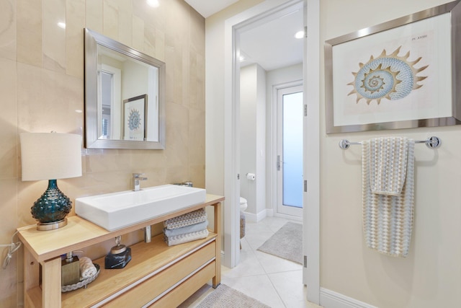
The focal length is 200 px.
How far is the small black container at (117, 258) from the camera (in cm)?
125.4
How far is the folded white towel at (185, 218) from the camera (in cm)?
158.5
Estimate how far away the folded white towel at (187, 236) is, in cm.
156.2
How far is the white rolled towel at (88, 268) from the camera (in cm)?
111.2
